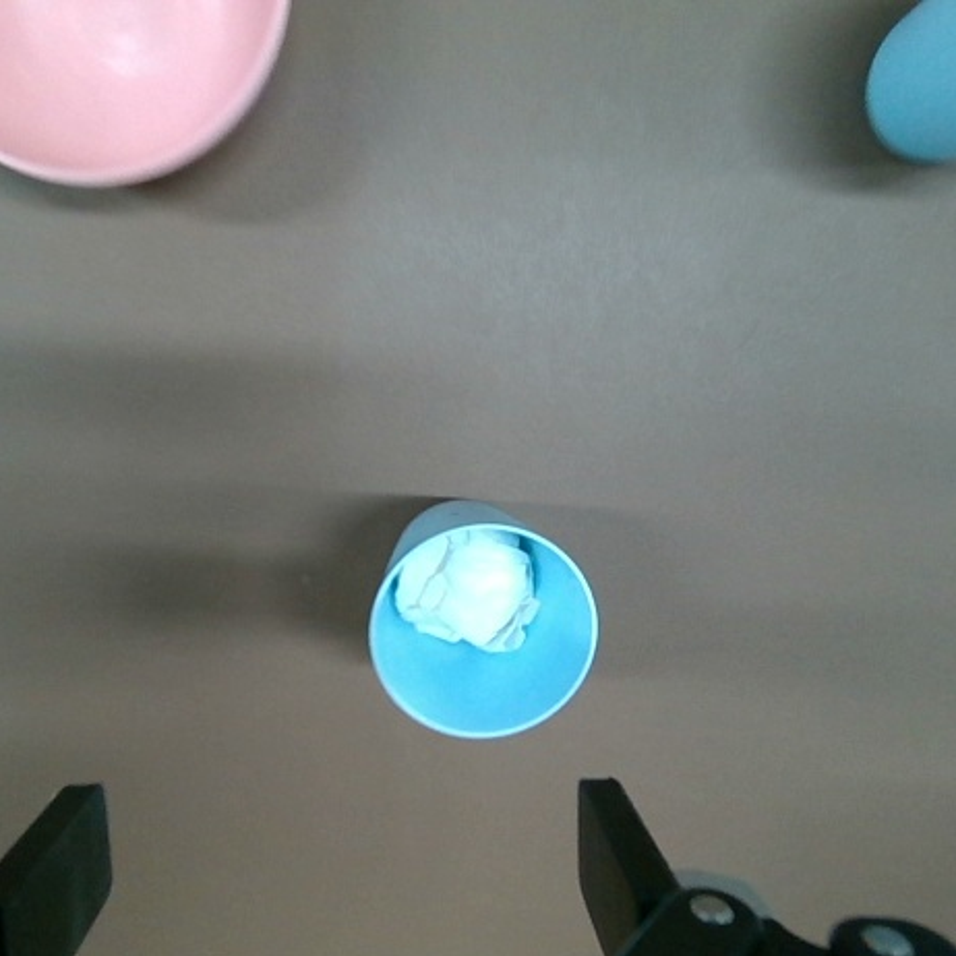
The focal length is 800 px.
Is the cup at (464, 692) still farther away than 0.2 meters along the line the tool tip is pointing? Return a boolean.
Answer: false
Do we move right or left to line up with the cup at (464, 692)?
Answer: right
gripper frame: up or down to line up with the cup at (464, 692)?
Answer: down
